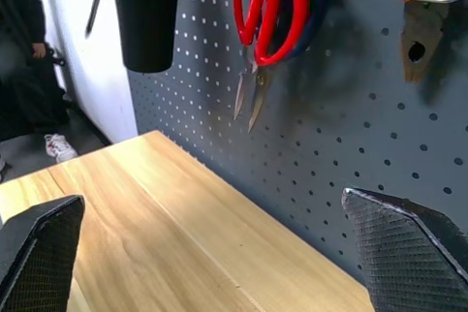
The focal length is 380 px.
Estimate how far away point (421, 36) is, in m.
0.241
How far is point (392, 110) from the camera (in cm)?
29.2
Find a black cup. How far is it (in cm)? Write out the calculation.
Location: (146, 8)
Endpoints: (116, 9), (176, 15)
Size in pixels = sqrt((176 - 116)^2 + (15 - 9)^2) = 60 px
Real size: about 6.8 cm
Depth = focal length * real size / size in pixels = 380 * 6.8 / 60 = 43.1 cm
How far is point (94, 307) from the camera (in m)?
0.379
